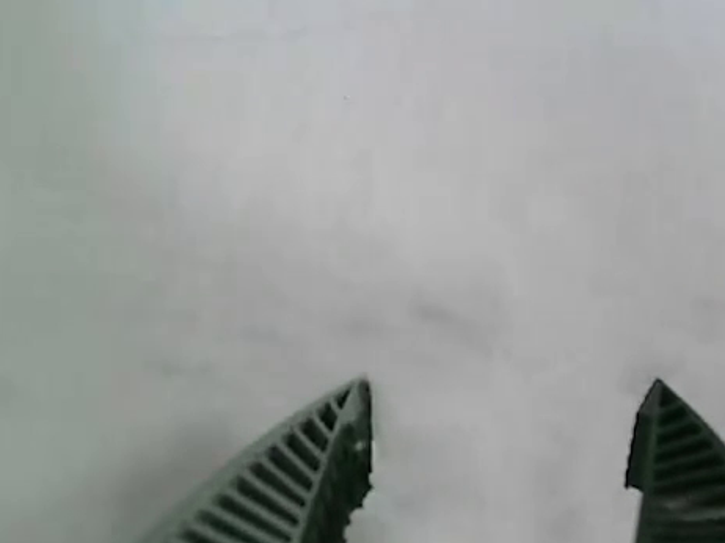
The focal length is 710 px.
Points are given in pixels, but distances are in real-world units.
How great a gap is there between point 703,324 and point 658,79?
55mm

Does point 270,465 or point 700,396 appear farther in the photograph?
point 700,396

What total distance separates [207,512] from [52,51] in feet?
0.36

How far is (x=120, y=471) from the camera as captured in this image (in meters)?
0.15

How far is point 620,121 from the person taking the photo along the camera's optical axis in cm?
15.5

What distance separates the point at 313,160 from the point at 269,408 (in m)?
0.05

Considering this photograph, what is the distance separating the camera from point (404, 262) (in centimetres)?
15.1

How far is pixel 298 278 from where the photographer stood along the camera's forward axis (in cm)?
15.0

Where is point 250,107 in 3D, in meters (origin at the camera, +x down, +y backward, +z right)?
(-0.035, -0.154, -0.024)

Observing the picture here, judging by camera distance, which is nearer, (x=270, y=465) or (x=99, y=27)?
(x=270, y=465)

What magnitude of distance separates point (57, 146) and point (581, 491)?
0.431 feet

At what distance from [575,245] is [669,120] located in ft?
0.12

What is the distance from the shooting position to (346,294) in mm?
150

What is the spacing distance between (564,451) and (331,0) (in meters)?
0.11

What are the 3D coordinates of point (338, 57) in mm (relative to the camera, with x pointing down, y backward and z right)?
(-47, -155, -5)

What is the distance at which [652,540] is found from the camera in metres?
0.09

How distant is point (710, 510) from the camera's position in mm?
93

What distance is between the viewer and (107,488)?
145mm

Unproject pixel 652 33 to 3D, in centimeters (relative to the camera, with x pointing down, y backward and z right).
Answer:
(-5.3, -15.7, 6.5)

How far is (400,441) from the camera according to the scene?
5.76 inches

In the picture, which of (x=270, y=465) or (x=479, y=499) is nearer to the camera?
(x=270, y=465)
